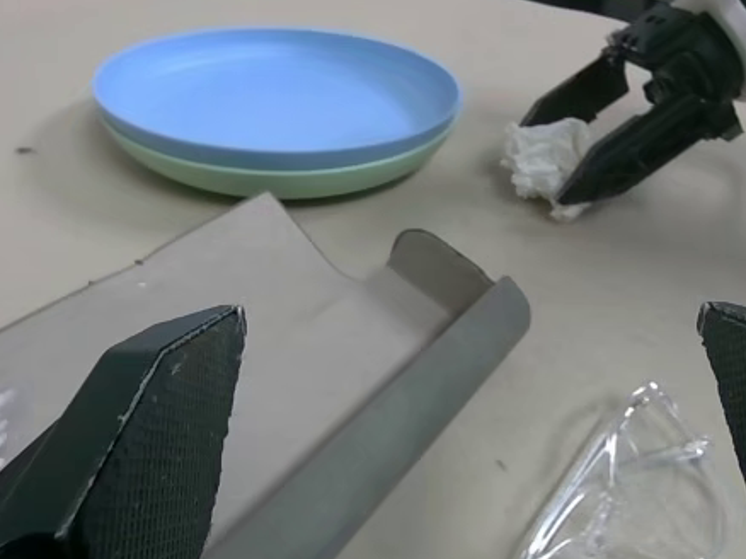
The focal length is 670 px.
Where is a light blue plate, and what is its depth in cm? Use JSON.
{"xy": [229, 97], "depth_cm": 37.8}
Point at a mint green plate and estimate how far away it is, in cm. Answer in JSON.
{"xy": [213, 178], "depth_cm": 29.0}
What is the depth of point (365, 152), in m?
0.29
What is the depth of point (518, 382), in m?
0.23
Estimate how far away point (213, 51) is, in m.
0.41
